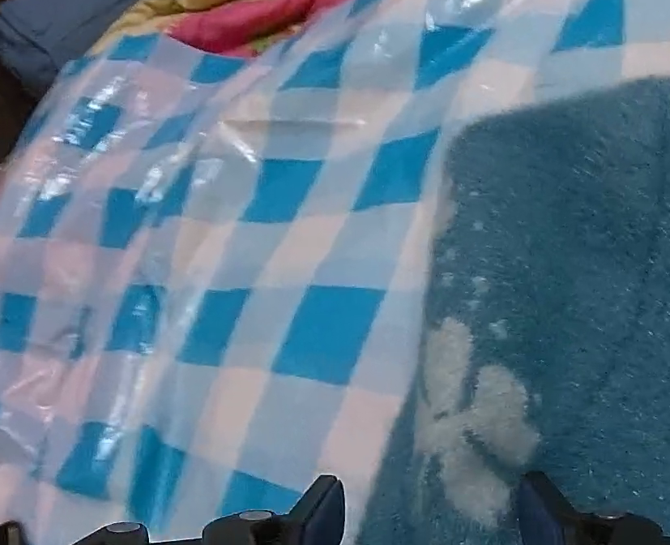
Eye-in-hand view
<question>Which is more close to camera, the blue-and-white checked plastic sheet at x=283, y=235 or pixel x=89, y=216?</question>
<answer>The blue-and-white checked plastic sheet at x=283, y=235</answer>
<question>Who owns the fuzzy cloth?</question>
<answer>I can't tell who owns it from the photo.</answer>
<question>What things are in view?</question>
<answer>Checked plastic sheet, fuzzy teal cloth, colourful fabrics, black gripper tips</answer>
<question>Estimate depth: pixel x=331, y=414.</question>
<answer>Around 289 millimeters</answer>
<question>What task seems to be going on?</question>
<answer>Possibly handling or folding a fuzzy cloth</answer>
